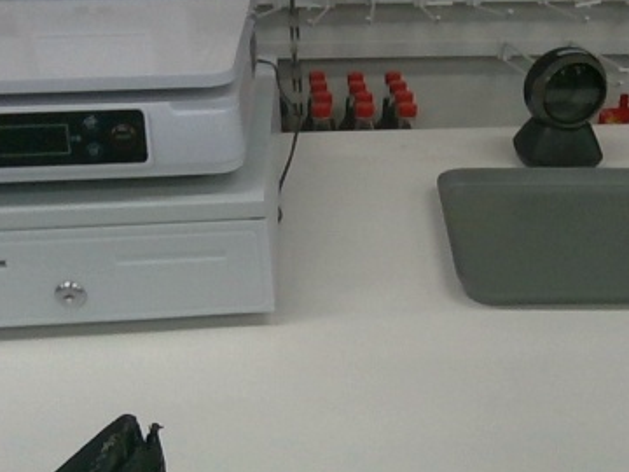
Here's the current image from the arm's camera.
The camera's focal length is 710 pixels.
For this image, is the camera closer to the spot at pixel (427,21) or not, when compared with the spot at pixel (9,347)? Reply YES or NO. NO
how much further back is the spot at pixel (322,79) compared to the spot at pixel (151,142) 82.8 centimetres
Assess if the spot at pixel (156,243) is at a larger distance from the camera than the spot at pixel (399,72). Reply YES or NO. NO
What's the distance between the spot at pixel (292,207) and the spot at pixel (399,72)? 70.5 centimetres
How far off is the spot at pixel (292,207) from whoever took this picture? 74.7 centimetres
In three-dimensional space, how far apart are the spot at pixel (9,347) and the spot at pixel (151,142)? 19.3 centimetres
